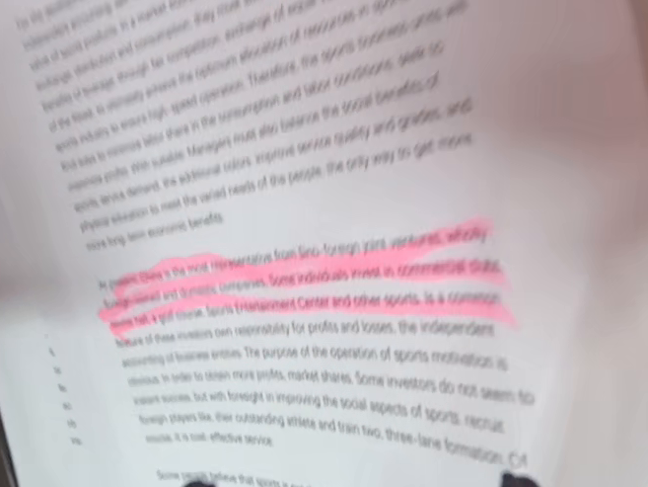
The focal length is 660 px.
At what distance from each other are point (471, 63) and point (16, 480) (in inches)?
10.20

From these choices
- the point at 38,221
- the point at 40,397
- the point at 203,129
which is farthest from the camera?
the point at 40,397

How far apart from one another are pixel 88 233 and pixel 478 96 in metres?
0.14

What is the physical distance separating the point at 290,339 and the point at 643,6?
0.12 m

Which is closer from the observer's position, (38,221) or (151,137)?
(151,137)

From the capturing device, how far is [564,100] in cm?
13.7

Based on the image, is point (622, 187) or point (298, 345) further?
point (298, 345)

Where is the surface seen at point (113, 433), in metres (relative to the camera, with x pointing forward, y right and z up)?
(0.255, -0.075, -0.062)

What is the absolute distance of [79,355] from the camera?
0.824 ft

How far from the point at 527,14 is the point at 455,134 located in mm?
30

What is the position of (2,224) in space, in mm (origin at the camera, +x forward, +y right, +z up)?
(251, -117, 8)

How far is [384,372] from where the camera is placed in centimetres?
18.3

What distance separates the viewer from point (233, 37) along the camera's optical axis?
174 mm

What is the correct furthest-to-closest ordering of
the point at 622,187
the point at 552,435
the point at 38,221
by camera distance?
the point at 38,221
the point at 552,435
the point at 622,187

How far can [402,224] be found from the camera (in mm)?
165

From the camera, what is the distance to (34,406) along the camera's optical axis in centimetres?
27.6

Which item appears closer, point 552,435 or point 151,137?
point 552,435

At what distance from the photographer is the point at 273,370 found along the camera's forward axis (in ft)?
0.67

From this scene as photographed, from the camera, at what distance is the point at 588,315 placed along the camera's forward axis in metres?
0.15

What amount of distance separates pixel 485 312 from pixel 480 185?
0.098ft

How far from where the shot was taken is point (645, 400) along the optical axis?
0.498 ft

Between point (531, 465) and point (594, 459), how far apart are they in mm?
16

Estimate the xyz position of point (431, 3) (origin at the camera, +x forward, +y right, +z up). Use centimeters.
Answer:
(14.3, 2.4, 5.1)
